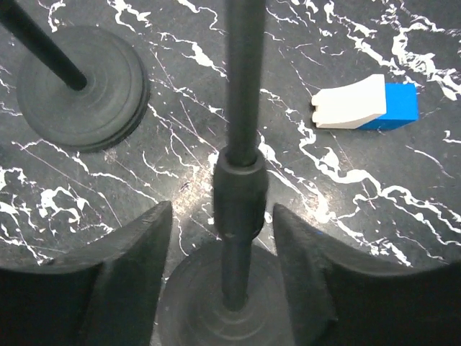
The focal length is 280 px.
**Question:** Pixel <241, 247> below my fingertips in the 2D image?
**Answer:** yes

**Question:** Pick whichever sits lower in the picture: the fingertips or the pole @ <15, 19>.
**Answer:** the fingertips

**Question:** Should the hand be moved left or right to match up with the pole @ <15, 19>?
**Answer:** left

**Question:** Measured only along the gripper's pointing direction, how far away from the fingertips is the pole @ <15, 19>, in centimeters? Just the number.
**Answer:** 8.6

